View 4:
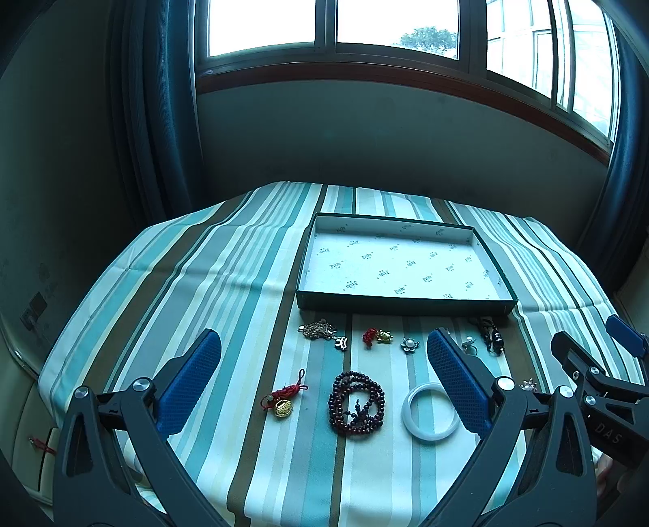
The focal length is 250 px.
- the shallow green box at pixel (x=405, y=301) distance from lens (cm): 30
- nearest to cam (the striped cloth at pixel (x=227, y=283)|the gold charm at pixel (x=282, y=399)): gold charm
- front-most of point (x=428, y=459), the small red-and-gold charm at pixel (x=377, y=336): point (x=428, y=459)
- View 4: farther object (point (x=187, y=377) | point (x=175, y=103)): point (x=175, y=103)
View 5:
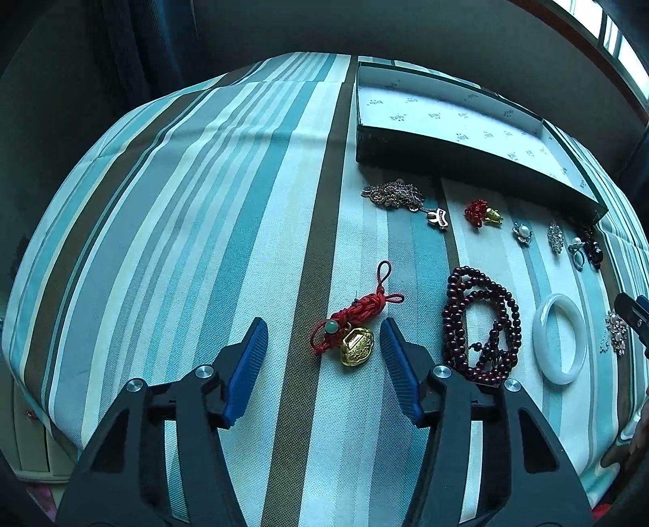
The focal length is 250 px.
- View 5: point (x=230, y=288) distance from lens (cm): 14
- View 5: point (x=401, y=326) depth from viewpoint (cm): 13
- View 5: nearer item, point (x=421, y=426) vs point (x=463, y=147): point (x=421, y=426)
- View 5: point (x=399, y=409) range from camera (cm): 11
